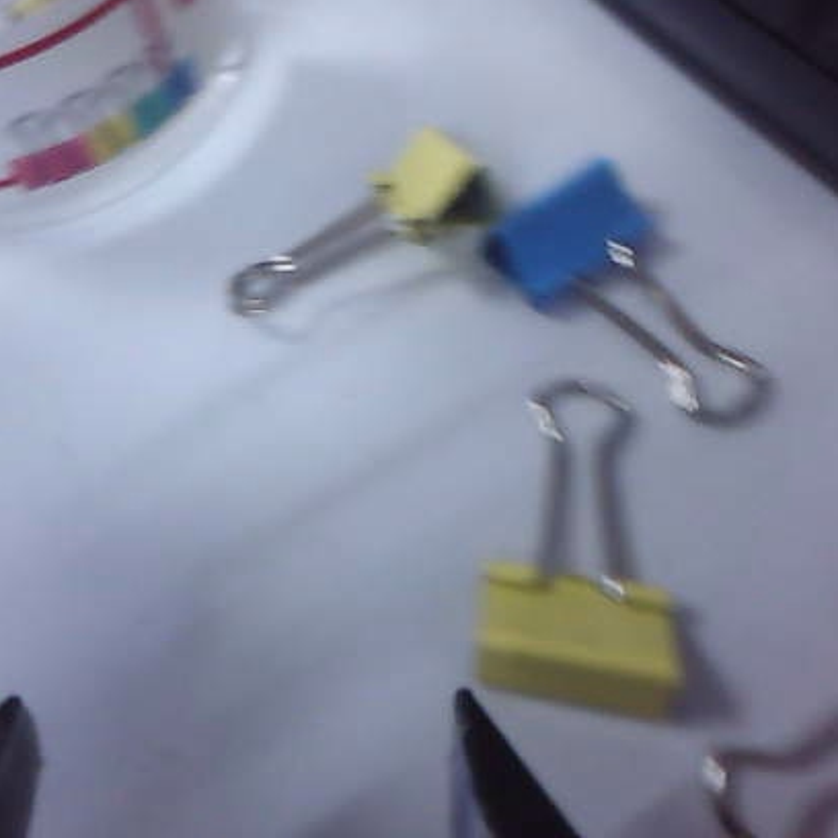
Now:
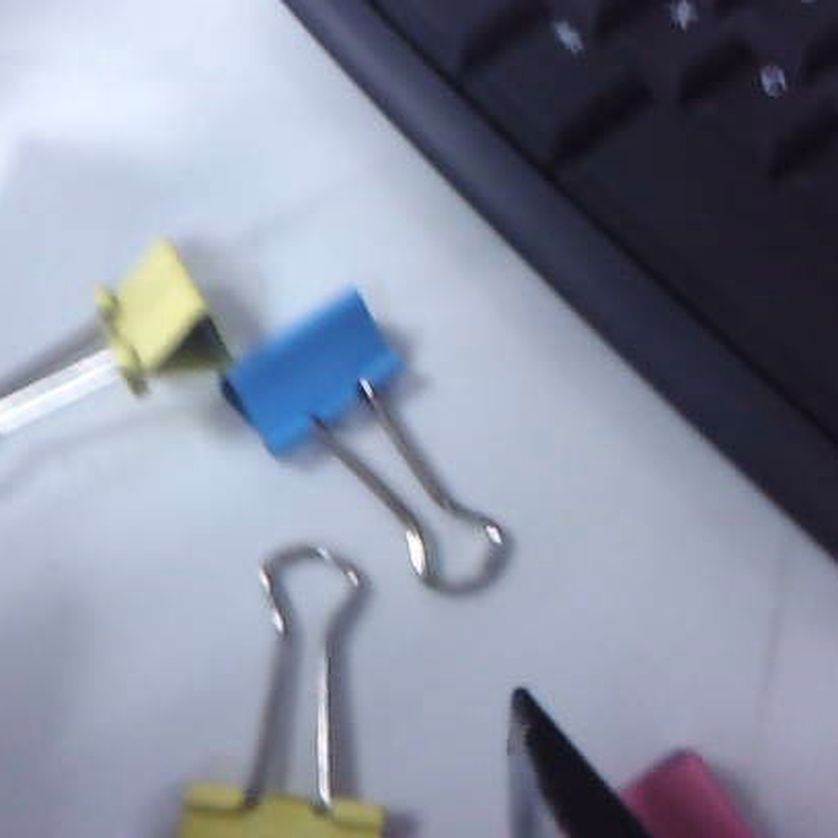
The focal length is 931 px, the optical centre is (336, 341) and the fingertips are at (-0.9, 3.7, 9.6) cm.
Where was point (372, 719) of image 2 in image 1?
[650, 524]
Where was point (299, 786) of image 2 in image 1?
[587, 575]
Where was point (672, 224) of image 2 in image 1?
out of view
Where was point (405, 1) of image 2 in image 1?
out of view
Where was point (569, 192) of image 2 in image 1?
[807, 55]
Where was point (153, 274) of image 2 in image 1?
[422, 148]
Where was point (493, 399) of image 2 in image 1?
[742, 259]
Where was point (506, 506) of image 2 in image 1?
[763, 351]
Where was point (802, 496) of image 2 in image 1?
out of view
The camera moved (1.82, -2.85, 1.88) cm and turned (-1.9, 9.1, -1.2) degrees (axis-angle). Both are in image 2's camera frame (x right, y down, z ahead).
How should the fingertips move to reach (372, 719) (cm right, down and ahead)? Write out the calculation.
Match in image 1: (650, 524)
Lens distortion: small
With the camera's turn undone = (650, 524) rotated by (1.9, -9.1, 1.2) degrees = (488, 490)
Shift in y = 490 - 719 = -229 px
Pixels from centre = 490 - 341 = 149 px
Depth = (focal length * move down - pixels from centre * move ahead) / shift = (931 * (-2.85) - 149 * 1.88) / (-229) = (-2653.35 - 280.12) / (-229) = -2933.47 / (-229) = 12.8 cm
Right of the camera = (x - centre x) * depth / focal length = (372 - 336) * 12.8 / 931 = 0.5 cm
Down from the camera = (y - centre y) * depth / focal length = (719 - 341) * 12.8 / 931 = 5.2 cm
From the fingertips = (right, down, depth) - fingertips = (0.5, 5.2, 12.8) - (-0.9, 3.7, 9.6) = (1.4, 1.5, 3.2) cm
Between the fingers? no
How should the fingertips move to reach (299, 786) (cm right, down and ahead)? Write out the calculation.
Match in image 1: (587, 575)
Lens distortion: small
With the camera's turn undone = (587, 575) rotated by (1.9, -9.1, 1.2) degrees = (428, 540)
Shift in y = 540 - 786 = -246 px
Pixels from centre = 540 - 341 = 199 px
Depth = (focal length * move down - pixels from centre * move ahead) / shift = (931 * (-2.85) - 199 * 1.88) / (-246) = (-2653.35 - 374.12) / (-246) = -3027.47 / (-246) = 12.3 cm
Right of the camera = (x - centre x) * depth / focal length = (299 - 336) * 12.3 / 931 = -0.5 cm
Down from the camera = (y - centre y) * depth / focal length = (786 - 341) * 12.3 / 931 = 5.9 cm
From the fingertips = (right, down, depth) - fingertips = (-0.5, 5.9, 12.3) - (-0.9, 3.7, 9.6) = (0.4, 2.2, 2.7) cm
Between the fingers? no
